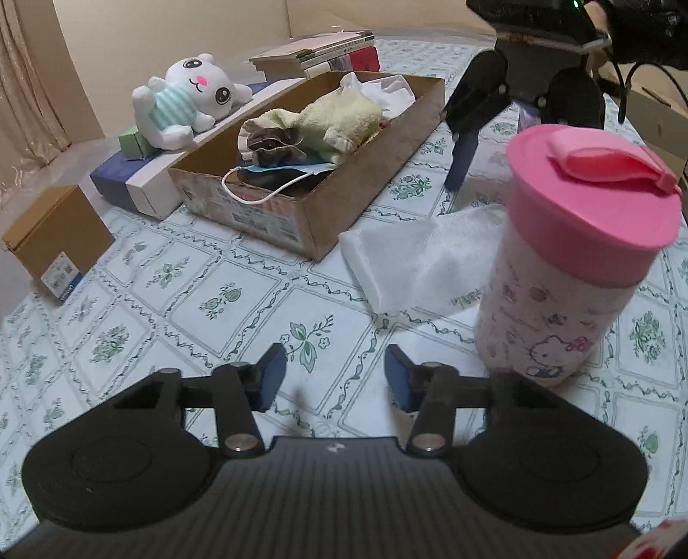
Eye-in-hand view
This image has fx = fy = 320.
For the rumpled white square near (413, 262) and the cup near (572, 241), how much farther from the camera is the first?
[A] 0.017 m
[B] 0.151 m
[C] 0.072 m
[D] 0.035 m
B
I need to know which is nearer the camera, the surface at (163, 161) or the flower-patterned tablecloth near (181, 301).
[A] the flower-patterned tablecloth near (181, 301)
[B] the surface at (163, 161)
A
Depth to the box near (327, 215), please.
[A] 0.181 m
[B] 0.356 m
[C] 0.498 m
[D] 0.254 m
D
Is it the case that the pale yellow towel near (340, 118) is closer to the camera than the surface at (321, 337)?
[A] Yes
[B] No
B
Pick the nearer of the surface at (127, 276) and the surface at (120, 368).
[A] the surface at (127, 276)
[B] the surface at (120, 368)
B
Can you tell how much farther the camera is from the dark pouch near (271, 144) than from the surface at (559, 76)?
[A] 0.369 m
[B] 0.219 m
[C] 0.622 m
[D] 0.130 m
D
Give the depth of the surface at (551, 176) relative to the camera.
[A] 0.098 m
[B] 0.063 m
A
